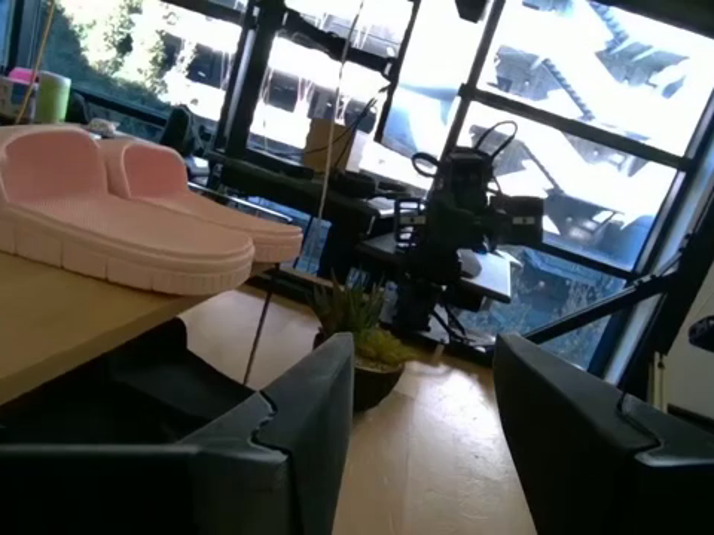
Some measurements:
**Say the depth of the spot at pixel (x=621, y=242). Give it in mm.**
3005 millimetres

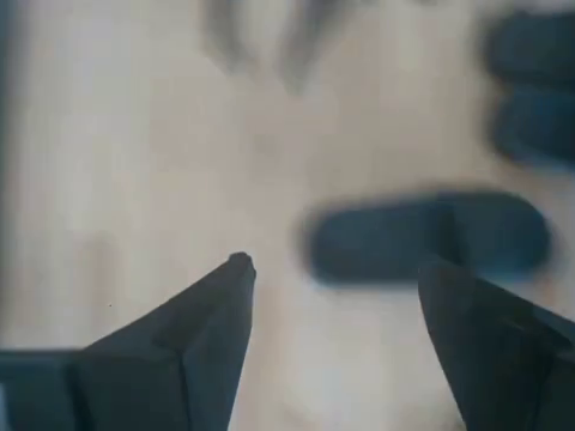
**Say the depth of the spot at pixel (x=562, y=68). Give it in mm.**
386 millimetres

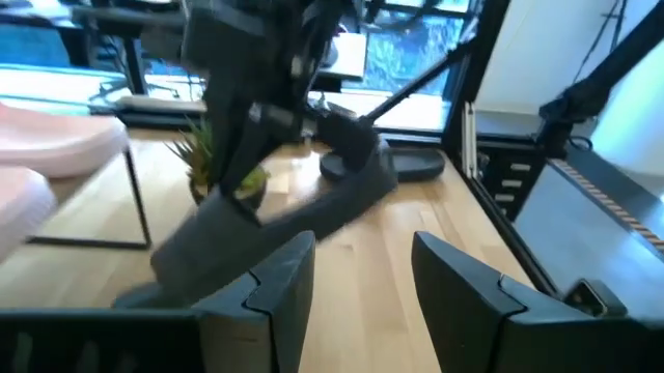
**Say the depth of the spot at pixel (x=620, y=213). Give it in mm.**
1836 millimetres

